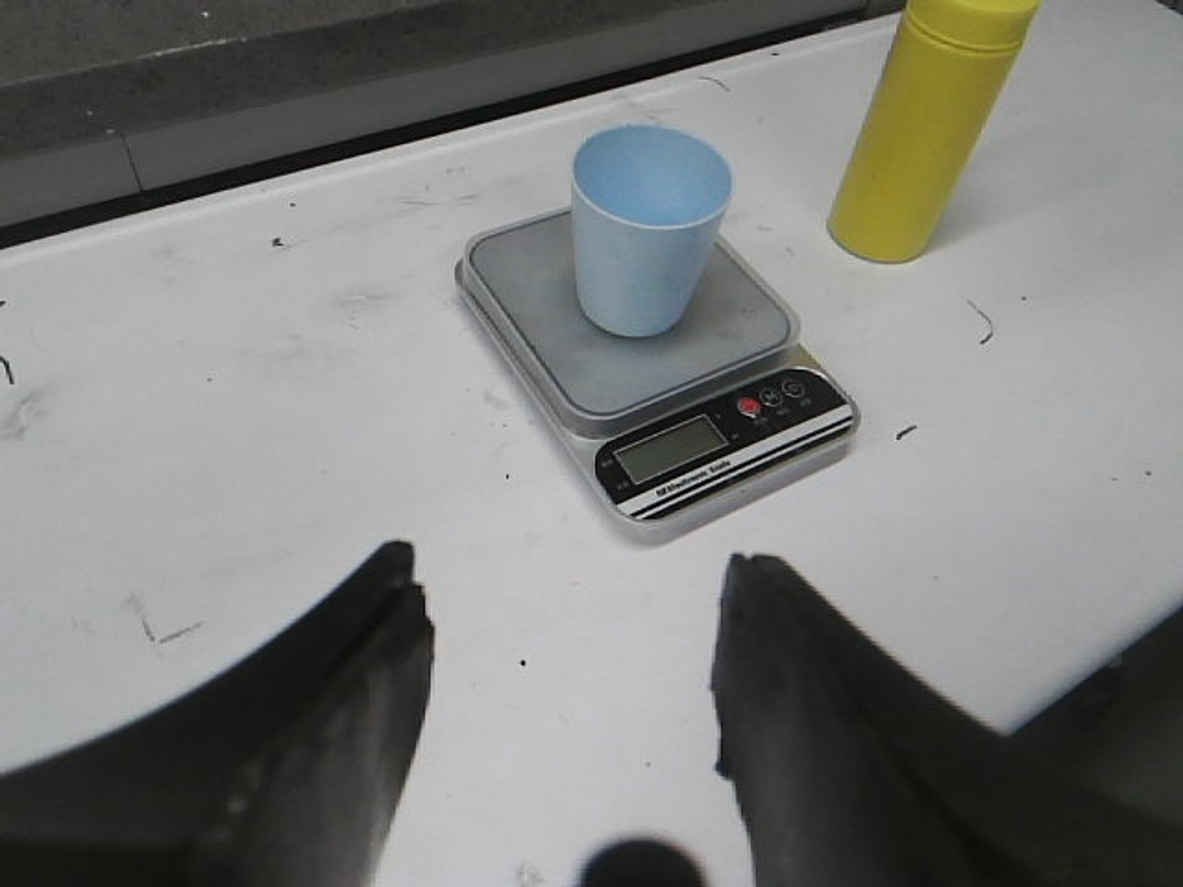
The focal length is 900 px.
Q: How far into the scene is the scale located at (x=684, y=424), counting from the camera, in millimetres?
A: 446
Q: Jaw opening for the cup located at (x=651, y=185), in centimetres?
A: 6.7
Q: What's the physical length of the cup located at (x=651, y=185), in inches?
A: 4.0
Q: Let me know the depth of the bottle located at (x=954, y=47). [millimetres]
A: 461
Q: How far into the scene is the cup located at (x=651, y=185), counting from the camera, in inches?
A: 17.8
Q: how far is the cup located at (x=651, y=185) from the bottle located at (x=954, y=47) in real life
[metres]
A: 0.169
